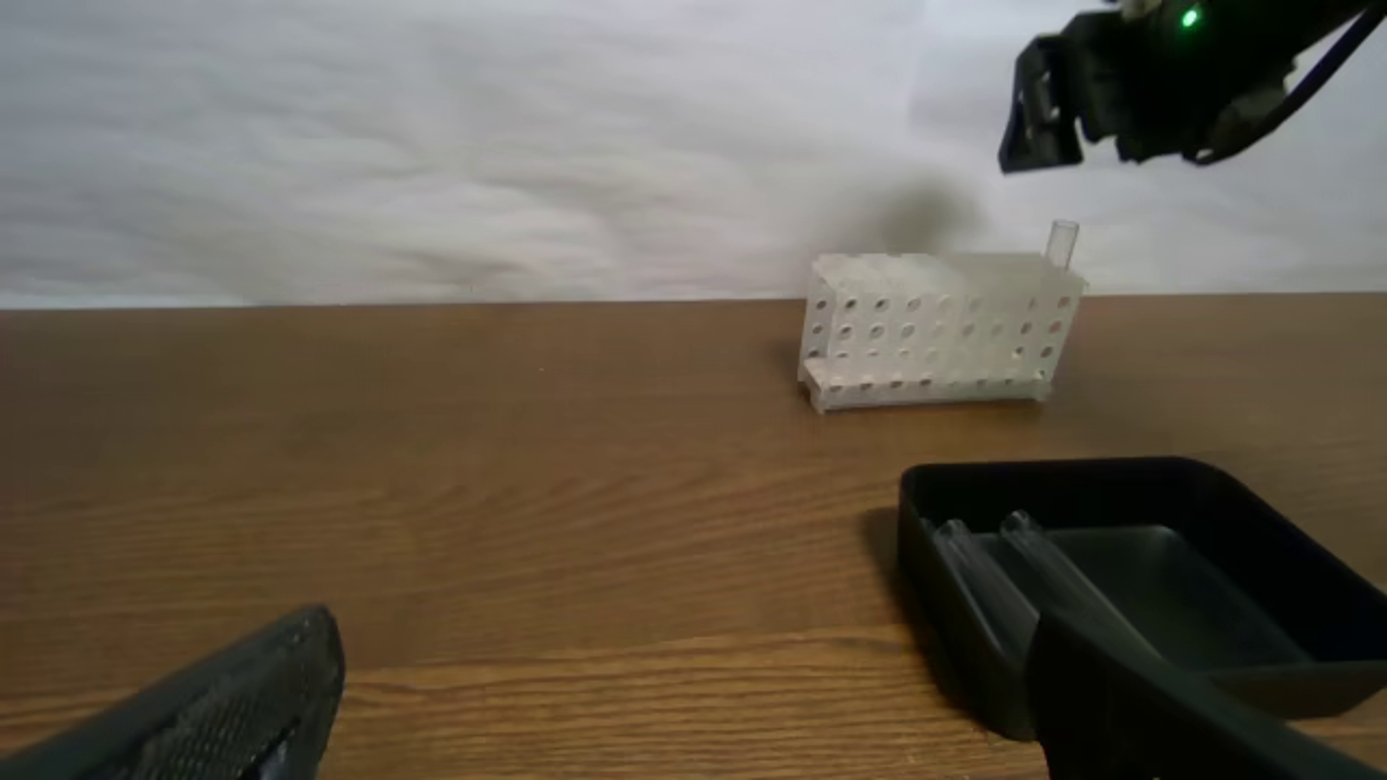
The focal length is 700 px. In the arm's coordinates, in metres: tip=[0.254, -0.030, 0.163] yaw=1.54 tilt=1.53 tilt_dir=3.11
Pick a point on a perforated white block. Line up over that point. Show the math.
Perforated white block: at (932, 328)
Spot straight below the gripper: below the picture
Error right in the picture ≈ 0.164 m
Error up in the picture ≈ 0.374 m
Picture right, in the arm's axes = (cos(yaw), sin(yaw)) = (cos(1.54), sin(1.54)) = (0.031, 1.000)
Picture up, in the arm's axes = (-sin(yaw), cos(yaw)) = (-1.000, 0.031)
Move = error right × picture right + error up × picture up = 0.164 × (0.031, 1.000) + 0.374 × (-1.000, 0.031) = (-0.369, 0.176) m
New position = tip + move = (0.254, -0.030) + (-0.369, 0.176) = (-0.115, 0.146) m
Distance to move = √((-0.369)² + 0.176²) = 0.409 m
Lined up already (within 0.02 m)? 0.409 ≥ 0.02, so no
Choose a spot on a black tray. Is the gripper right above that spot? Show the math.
Black tray: at (1253, 609)
Spot straight below the gripper: below the picture
Error right in the picture ≈ 0.283 m
Error up in the picture ≈ 0.188 m
Picture right, in the arm's axes = (cos(yaw), sin(yaw)) = (cos(1.54), sin(1.54)) = (0.031, 1.000)
Picture up, in the arm's axes = (-sin(yaw), cos(yaw)) = (-1.000, 0.031)
Move = error right × picture right + error up × picture up = 0.283 × (0.031, 1.000) + 0.188 × (-1.000, 0.031) = (-0.179, 0.289) m
New position = tip + move = (0.254, -0.030) + (-0.179, 0.289) = (0.075, 0.259) m
Distance to move = √((-0.179)² + 0.289²) = 0.340 m
Lined up (within 0.02 m)? 0.340 ≥ 0.02, so no
